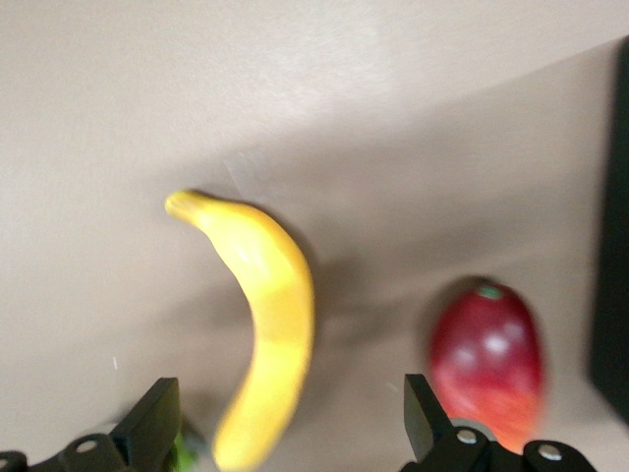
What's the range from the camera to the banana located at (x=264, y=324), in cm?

~21.6 cm.

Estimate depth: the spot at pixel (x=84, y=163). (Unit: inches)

~8.7 in.

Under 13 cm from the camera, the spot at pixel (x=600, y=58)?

Nope.

